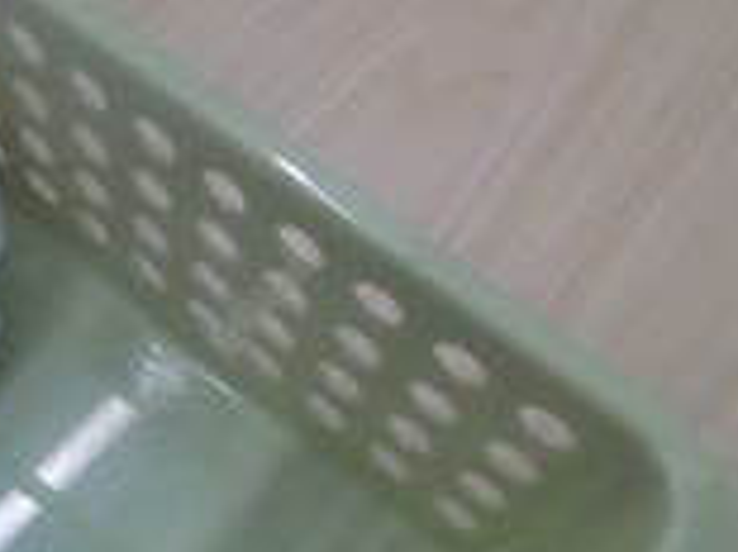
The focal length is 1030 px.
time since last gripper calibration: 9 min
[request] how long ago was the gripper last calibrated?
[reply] The gripper was last calibrated 9 min ago.
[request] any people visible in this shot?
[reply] No, there's nobody in view.
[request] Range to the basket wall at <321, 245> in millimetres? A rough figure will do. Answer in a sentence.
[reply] I'd say 159 millimetres.
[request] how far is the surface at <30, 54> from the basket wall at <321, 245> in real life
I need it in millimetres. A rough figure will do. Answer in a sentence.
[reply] It's about 63 millimetres.
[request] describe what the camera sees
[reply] A close, blurry view of a green plastic basket with rows of oval holes in its side, sitting on a pale wood-grain surface.
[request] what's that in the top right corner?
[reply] Pale wood-grain surface
